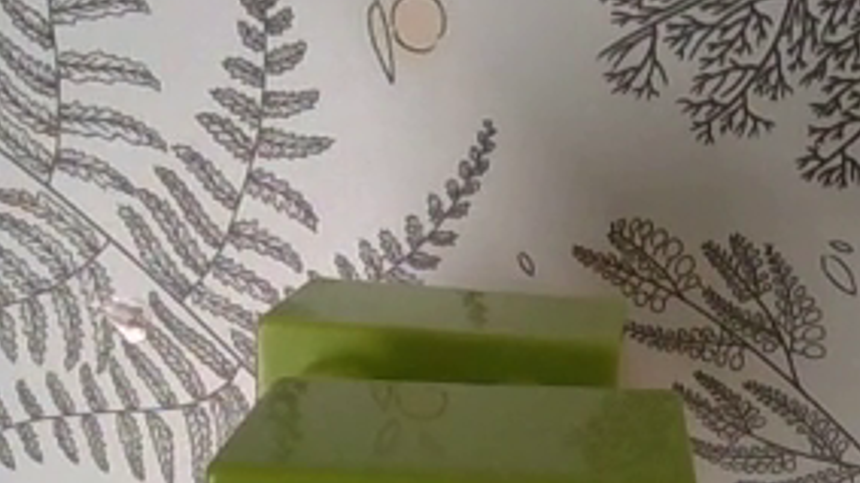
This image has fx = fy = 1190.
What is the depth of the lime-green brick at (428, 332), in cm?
10.2
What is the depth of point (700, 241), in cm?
15.1
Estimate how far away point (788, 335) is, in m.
0.152
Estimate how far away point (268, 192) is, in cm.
16.0
